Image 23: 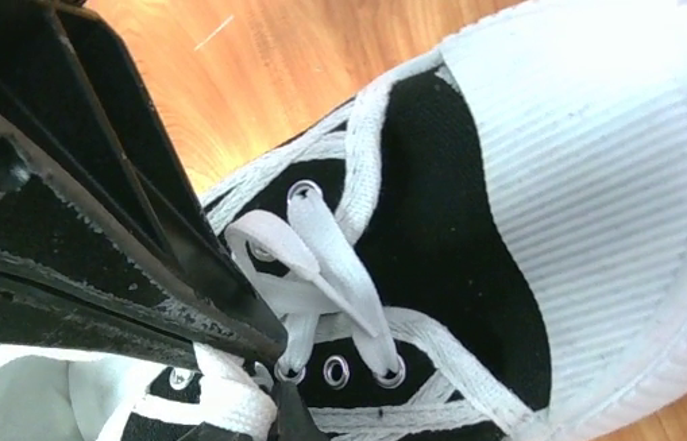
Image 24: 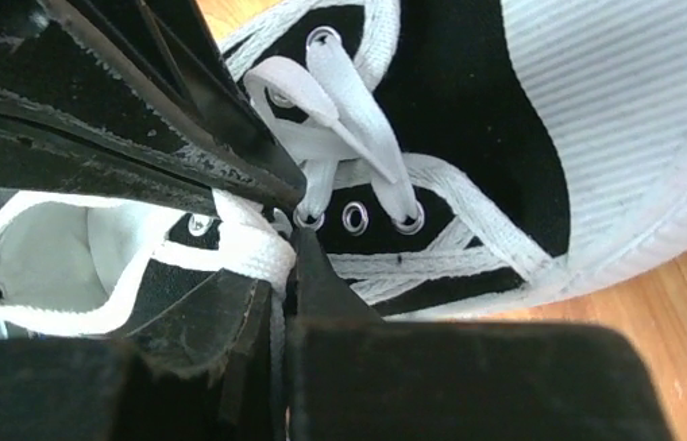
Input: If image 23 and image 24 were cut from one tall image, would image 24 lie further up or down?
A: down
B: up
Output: A
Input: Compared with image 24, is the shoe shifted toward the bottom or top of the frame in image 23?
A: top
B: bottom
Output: B
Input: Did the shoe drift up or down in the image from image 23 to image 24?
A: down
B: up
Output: B
